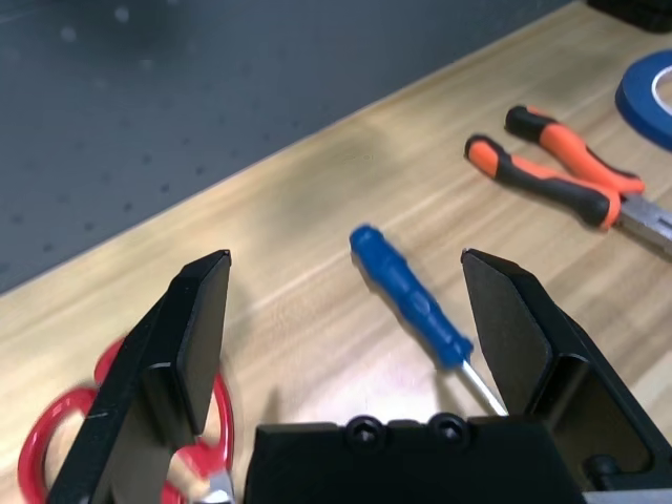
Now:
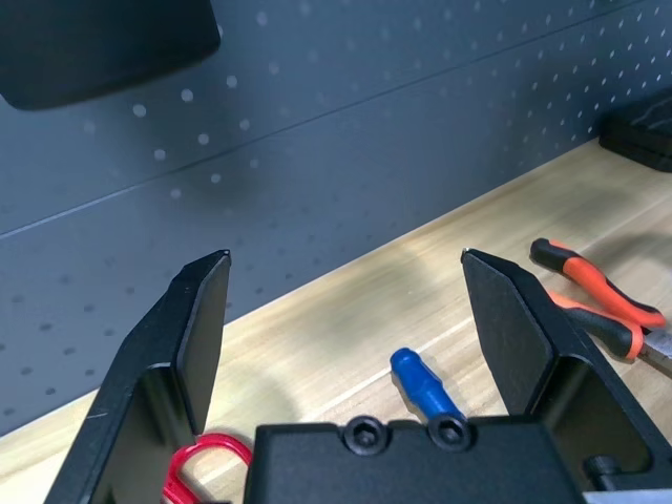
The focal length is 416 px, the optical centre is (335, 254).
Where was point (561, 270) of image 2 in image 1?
[537, 140]
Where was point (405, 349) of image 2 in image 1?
[367, 226]
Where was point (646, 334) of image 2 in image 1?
[623, 202]
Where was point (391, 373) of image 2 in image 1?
[350, 253]
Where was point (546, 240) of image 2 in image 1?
[523, 108]
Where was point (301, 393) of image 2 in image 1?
[253, 278]
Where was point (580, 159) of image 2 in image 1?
[564, 20]
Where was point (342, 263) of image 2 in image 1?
[296, 138]
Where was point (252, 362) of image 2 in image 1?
[197, 250]
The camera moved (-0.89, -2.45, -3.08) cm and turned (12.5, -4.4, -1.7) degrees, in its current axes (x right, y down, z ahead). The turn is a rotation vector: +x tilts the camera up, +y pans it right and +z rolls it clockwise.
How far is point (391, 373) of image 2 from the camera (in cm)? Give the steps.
Match in image 1: (350, 253)
Lens distortion: small
Corrected for the turn = (350, 253) rotated by (-12.5, 4.4, 1.7) degrees = (382, 346)
Parallax in y = 346 - 373 = -27 px
Pixels from centre = 346 - 254 = 92 px
Depth = (focal length * move down - pixels from centre * move ahead) / parallax = (416 * (-2.45) - 92 * (-3.08)) / (-27) = (-1019.2 - (-283.36)) / (-27) = -735.84 / (-27) = 27.3 cm
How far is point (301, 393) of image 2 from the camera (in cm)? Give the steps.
Match in image 1: (253, 278)
Lens distortion: small
Corrected for the turn = (253, 278) rotated by (-12.5, 4.4, 1.7) degrees = (281, 369)
Parallax in y = 369 - 393 = -24 px
Pixels from centre = 369 - 254 = 115 px
Depth = (focal length * move down - pixels from centre * move ahead) / parallax = (416 * (-2.45) - 115 * (-3.08)) / (-24) = (-1019.2 - (-354.2)) / (-24) = -665 / (-24) = 27.7 cm
